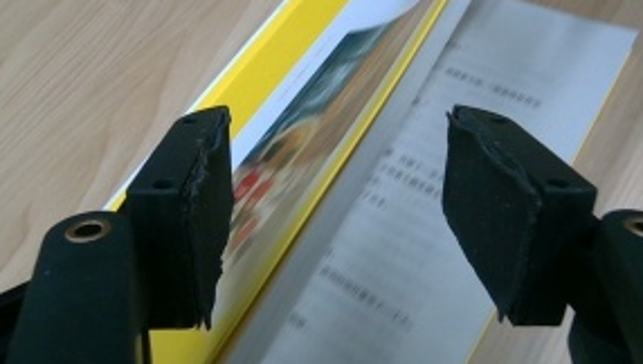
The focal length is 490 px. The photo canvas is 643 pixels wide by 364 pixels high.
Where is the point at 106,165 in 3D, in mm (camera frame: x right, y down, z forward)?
(-100, -8, 225)

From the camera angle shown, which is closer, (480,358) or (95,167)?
(480,358)

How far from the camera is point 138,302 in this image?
0.067 metres

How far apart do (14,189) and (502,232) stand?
227mm

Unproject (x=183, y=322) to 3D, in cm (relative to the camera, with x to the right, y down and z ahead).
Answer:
(-2.4, 2.4, 8.5)

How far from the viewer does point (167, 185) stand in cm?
8.0

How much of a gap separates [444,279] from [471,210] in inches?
3.42

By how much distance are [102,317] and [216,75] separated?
194mm

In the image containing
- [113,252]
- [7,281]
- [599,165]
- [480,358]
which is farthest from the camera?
[7,281]

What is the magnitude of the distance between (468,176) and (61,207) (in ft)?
0.625

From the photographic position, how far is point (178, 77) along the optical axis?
9.52 inches

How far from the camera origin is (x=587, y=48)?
0.209m

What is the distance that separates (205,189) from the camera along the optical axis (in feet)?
0.288

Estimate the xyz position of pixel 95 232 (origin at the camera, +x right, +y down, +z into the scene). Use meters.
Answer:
(-0.036, 0.008, 0.076)

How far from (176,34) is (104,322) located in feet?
0.742

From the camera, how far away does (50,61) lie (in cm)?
26.3

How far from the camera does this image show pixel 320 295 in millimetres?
182

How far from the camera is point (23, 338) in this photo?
2.19 inches

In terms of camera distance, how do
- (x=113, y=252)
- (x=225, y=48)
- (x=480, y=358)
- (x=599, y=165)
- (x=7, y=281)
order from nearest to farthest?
(x=113, y=252) → (x=480, y=358) → (x=599, y=165) → (x=7, y=281) → (x=225, y=48)

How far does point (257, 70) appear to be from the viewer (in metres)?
0.234

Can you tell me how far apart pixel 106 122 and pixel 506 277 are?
0.210 metres

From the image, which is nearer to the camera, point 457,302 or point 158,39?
point 457,302
